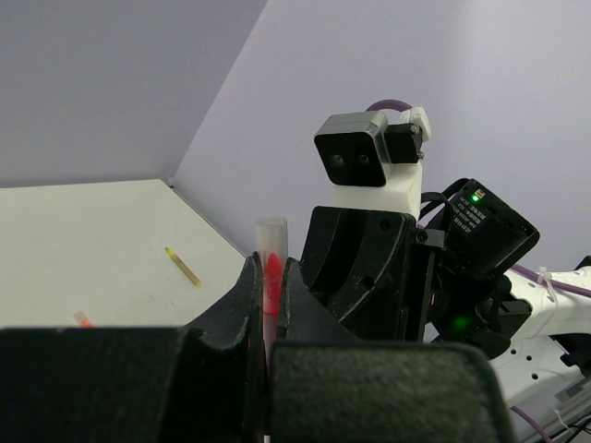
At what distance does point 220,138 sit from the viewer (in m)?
0.909

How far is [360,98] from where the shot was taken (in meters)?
0.764

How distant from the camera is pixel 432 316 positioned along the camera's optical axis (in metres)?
0.266

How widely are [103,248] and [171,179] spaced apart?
0.392m

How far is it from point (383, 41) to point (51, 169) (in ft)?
2.248

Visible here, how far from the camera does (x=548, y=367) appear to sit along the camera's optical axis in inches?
17.24

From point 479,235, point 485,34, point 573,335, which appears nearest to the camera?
point 479,235

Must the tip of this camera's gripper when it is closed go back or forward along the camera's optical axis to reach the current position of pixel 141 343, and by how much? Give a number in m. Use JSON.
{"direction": "back", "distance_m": 0.114}

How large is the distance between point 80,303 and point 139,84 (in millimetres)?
415

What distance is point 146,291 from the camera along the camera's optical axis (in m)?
0.596

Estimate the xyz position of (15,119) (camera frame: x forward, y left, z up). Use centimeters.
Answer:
(54.2, 42.3, 15.8)

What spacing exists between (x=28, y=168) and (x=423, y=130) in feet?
2.182

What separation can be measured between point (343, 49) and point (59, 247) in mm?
656

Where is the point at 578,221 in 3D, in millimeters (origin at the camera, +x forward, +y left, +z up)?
(650, -517, 5)

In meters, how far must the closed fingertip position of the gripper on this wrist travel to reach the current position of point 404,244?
0.075

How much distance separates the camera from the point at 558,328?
0.360 m

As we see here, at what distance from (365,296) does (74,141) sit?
668mm

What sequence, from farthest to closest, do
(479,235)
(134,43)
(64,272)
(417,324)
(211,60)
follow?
(211,60)
(134,43)
(64,272)
(479,235)
(417,324)

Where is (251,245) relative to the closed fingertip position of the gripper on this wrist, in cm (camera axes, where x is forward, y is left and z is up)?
(76.8, 10.2, -3.8)

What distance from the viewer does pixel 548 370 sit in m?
0.437

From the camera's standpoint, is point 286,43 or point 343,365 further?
point 286,43

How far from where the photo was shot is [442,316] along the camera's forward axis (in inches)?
11.56

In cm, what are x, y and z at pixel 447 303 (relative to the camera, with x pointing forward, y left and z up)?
(28.7, -12.2, -6.3)

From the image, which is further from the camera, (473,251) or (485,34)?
(485,34)

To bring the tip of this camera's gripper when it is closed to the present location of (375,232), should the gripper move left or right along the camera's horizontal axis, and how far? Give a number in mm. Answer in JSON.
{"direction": "right", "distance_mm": 49}

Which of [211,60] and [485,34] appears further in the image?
[211,60]

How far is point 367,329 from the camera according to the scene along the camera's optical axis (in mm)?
193
